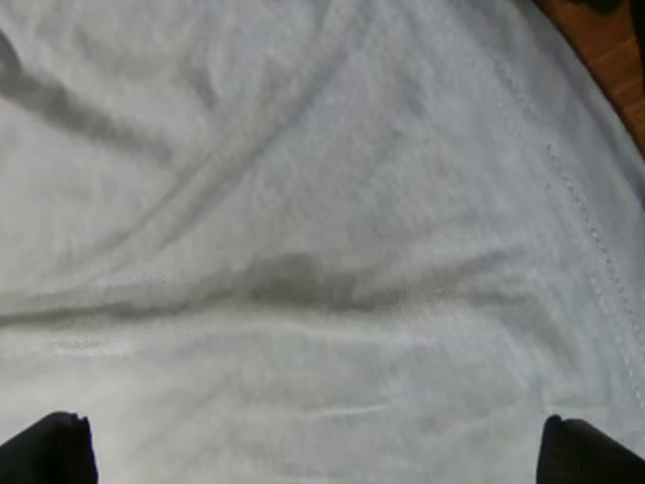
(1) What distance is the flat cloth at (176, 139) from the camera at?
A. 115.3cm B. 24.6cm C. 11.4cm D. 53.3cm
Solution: B. 24.6cm
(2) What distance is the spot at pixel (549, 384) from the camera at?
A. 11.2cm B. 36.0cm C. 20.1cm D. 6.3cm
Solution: C. 20.1cm
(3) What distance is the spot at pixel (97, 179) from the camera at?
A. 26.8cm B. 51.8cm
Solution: A. 26.8cm
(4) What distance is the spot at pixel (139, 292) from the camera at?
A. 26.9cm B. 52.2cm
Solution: A. 26.9cm
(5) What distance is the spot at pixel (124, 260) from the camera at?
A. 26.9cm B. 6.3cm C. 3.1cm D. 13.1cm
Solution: A. 26.9cm
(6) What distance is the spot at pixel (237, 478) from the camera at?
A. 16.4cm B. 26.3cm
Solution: B. 26.3cm
